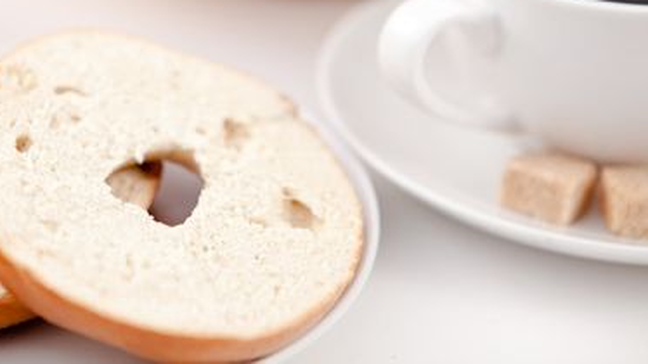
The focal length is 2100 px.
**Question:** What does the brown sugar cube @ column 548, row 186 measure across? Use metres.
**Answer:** Roughly 0.016 metres.

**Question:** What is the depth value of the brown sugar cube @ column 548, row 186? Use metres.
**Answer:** 0.503 metres or so.

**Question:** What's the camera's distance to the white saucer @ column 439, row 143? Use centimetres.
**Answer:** About 54.8 centimetres.

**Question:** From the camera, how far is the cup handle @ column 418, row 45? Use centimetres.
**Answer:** Its depth is about 51.3 centimetres.

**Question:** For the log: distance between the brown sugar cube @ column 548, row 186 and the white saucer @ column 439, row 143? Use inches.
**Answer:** Around 2.0 inches.

